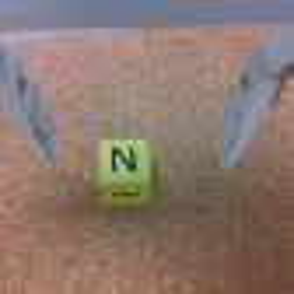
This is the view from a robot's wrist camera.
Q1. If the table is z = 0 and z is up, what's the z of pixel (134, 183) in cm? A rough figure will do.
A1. 3 centimetres

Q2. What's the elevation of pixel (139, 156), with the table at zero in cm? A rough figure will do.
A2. 4 centimetres

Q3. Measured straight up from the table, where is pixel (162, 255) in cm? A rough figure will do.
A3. 0 centimetres

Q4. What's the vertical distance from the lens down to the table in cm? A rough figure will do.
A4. 24 centimetres

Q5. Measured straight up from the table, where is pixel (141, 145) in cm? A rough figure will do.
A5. 4 centimetres

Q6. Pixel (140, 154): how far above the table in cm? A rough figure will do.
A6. 4 centimetres

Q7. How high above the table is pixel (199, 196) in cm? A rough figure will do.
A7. 0 centimetres

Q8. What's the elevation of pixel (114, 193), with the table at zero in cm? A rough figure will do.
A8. 2 centimetres

